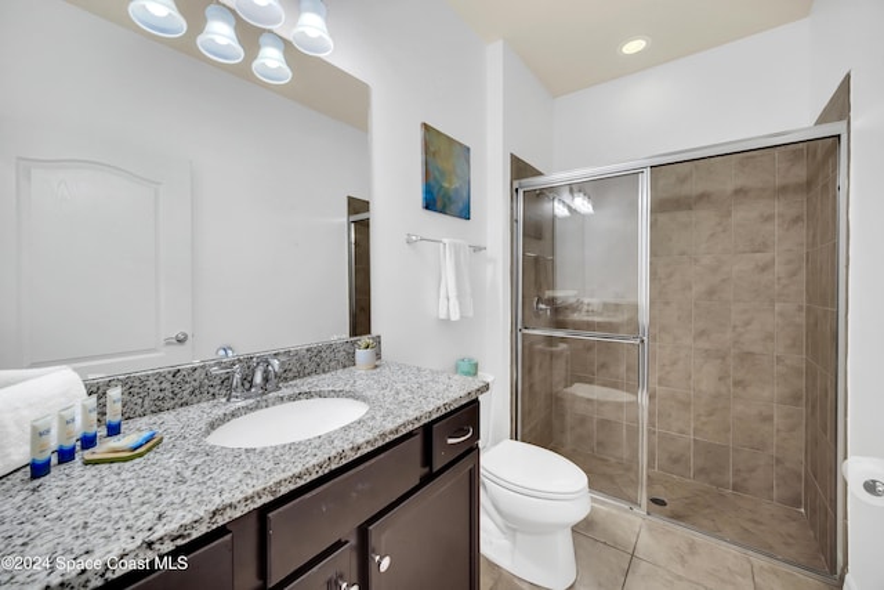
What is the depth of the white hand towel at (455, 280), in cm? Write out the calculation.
Opposite edges: (457, 240), (455, 321)
Real size ≈ 38.9 cm
Apparent size = √((457 − 455)² + (321 − 240)²) = 81 px
Focal length ≈ 350 px
Depth = focal length × real size ÷ apparent size = 350 × 38.9 ÷ 81 = 168.1 cm
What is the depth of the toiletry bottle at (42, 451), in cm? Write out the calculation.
Opposite edges: (41, 417), (40, 478)
Real size ≈ 10.0 cm
Apparent size = √((41 − 40)² + (478 − 417)²) = 61 px
Depth = focal length × real size ÷ apparent size = 350 × 10.0 ÷ 61 = 57.4 cm
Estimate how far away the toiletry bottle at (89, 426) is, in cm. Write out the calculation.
Opposite edges: (88, 396), (88, 449)
Real size ≈ 10.3 cm
Apparent size = 449 − 396 = 53 px
Depth = focal length × real size ÷ apparent size = 350 × 10.3 ÷ 53 = 68.0 cm
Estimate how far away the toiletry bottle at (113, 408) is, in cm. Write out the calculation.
Opposite edges: (114, 386), (114, 436)
Real size ≈ 10.7 cm
Apparent size = 436 − 386 = 50 px
Depth = focal length × real size ÷ apparent size = 350 × 10.7 ÷ 50 = 74.9 cm
